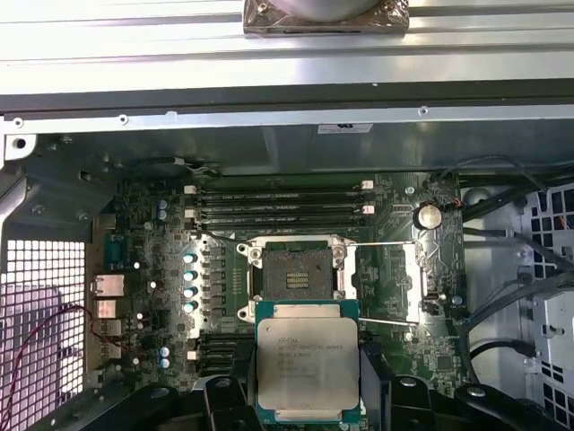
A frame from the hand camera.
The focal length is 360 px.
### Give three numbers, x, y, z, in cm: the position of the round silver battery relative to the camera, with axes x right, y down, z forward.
[12.3, -0.3, 30.0]

